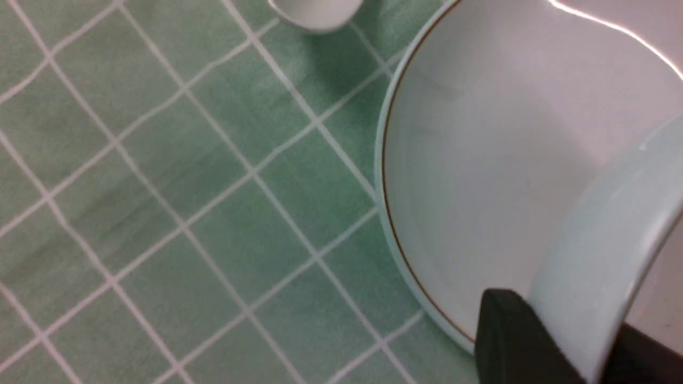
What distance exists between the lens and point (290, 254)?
21.5 centimetres

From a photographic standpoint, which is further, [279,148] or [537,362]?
[279,148]

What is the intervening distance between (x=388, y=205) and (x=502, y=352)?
113 millimetres

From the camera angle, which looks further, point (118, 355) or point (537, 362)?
point (118, 355)

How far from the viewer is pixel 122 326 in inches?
8.43

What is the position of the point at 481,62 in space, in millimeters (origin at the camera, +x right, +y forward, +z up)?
(56, 208, 60)

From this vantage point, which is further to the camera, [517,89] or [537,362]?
[517,89]

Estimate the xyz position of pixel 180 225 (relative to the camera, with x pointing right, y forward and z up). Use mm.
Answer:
(-75, 214, -11)

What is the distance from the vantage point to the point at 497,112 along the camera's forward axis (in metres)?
0.211

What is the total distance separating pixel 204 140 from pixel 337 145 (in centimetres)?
5.9

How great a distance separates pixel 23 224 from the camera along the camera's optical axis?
0.700 ft

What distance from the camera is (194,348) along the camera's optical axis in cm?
21.5

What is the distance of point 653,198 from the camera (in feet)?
0.306

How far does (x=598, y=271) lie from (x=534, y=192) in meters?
0.120

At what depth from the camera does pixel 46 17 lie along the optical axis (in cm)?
21.4

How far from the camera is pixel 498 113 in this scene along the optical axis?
211 mm

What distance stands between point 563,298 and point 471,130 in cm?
12.1

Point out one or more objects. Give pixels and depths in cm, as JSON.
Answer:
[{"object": "bowl wall", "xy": [593, 256], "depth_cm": 9.9}]
